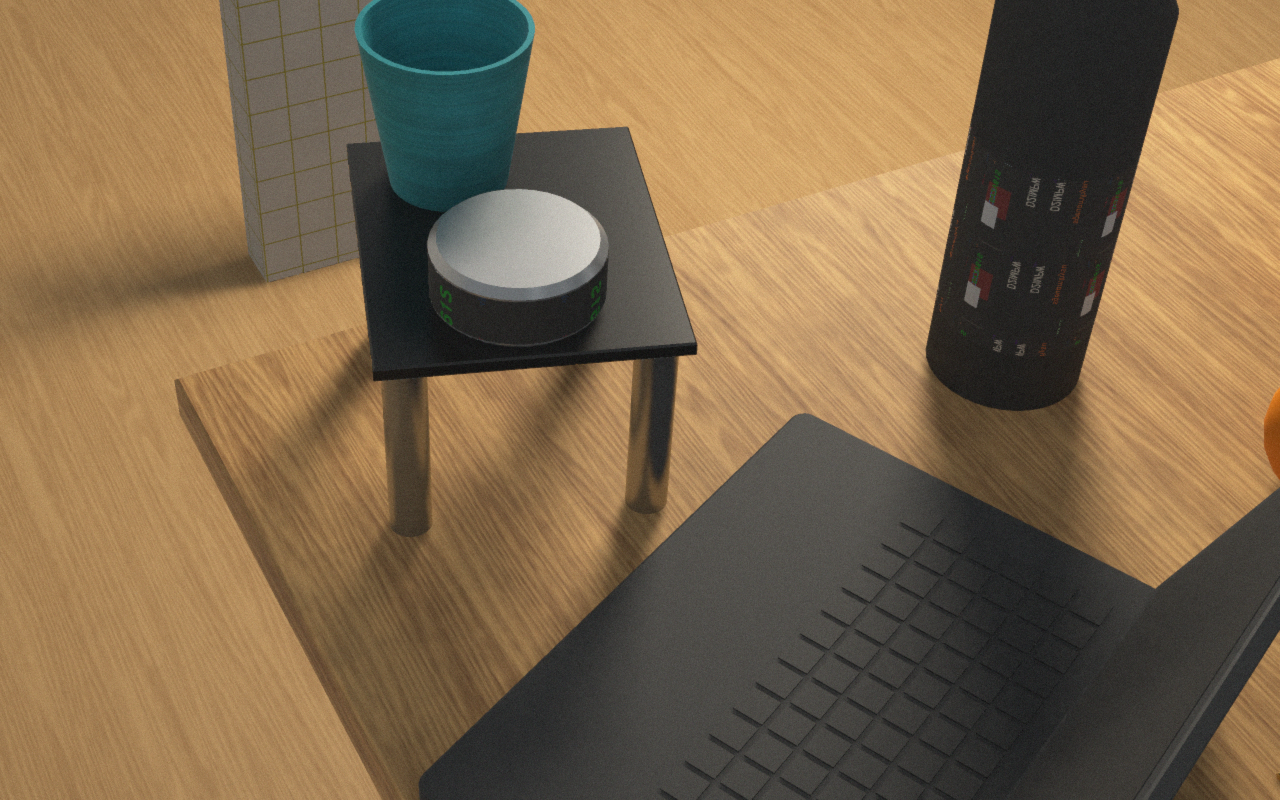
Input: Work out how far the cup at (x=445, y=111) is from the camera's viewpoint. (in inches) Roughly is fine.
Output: 35 inches
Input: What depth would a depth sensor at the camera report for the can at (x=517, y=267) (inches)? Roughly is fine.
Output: 33 inches
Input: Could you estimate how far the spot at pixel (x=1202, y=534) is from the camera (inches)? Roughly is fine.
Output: 38 inches
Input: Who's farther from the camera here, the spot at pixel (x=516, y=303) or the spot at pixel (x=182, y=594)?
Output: The spot at pixel (x=182, y=594)
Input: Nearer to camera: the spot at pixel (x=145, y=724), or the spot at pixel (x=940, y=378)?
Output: The spot at pixel (x=940, y=378)
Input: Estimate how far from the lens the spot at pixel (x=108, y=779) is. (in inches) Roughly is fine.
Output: 69 inches
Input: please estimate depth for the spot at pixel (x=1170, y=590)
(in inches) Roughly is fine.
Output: 34 inches
